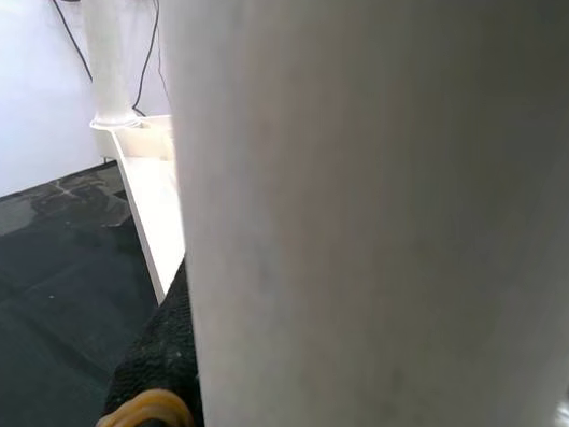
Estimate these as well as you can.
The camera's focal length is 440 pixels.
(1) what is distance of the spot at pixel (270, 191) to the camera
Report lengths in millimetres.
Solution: about 48 millimetres
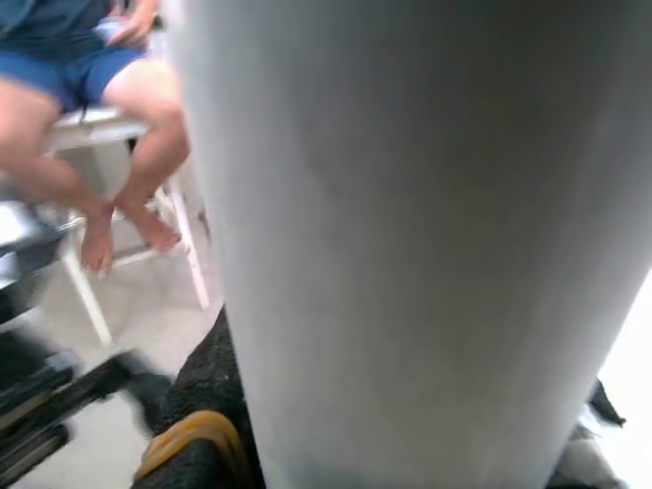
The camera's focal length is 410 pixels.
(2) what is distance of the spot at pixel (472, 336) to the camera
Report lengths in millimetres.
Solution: about 51 millimetres
